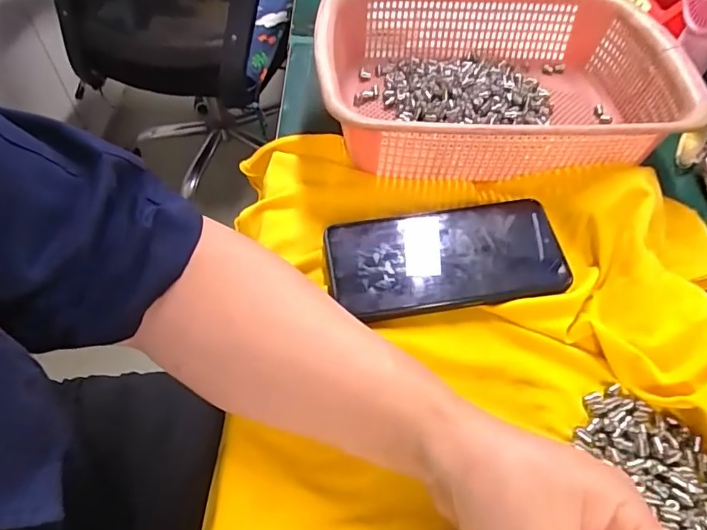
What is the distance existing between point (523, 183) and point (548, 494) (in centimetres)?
25.4

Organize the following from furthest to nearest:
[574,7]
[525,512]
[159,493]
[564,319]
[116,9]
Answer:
1. [116,9]
2. [574,7]
3. [159,493]
4. [564,319]
5. [525,512]

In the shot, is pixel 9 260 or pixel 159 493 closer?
pixel 9 260

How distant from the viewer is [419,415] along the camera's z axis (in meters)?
0.225

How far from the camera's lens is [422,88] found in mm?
451

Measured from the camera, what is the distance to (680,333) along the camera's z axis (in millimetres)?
304

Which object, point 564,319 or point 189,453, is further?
point 189,453

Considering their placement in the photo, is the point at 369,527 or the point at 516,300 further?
the point at 516,300

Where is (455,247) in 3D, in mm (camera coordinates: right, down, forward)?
(72, -12, 348)

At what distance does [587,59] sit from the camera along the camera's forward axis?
19.57 inches

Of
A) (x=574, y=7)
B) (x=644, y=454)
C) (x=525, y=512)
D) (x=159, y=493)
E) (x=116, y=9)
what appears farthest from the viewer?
(x=116, y=9)

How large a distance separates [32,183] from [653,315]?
35.0cm

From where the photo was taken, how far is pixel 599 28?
47.9 cm

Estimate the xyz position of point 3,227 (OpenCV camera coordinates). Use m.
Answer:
(-0.140, -0.015, 0.198)

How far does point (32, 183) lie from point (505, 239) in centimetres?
28.4

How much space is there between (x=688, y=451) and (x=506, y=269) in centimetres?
14.7

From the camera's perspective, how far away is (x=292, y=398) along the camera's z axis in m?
0.252

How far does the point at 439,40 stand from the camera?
1.645 feet

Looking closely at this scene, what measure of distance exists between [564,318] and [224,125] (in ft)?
4.212

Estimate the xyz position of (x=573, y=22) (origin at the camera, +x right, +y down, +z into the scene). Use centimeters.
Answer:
(21.4, -23.5, 48.2)

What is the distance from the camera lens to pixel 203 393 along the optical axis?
0.272 metres

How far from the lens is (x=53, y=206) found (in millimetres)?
220

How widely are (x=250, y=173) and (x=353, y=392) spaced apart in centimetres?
25.1
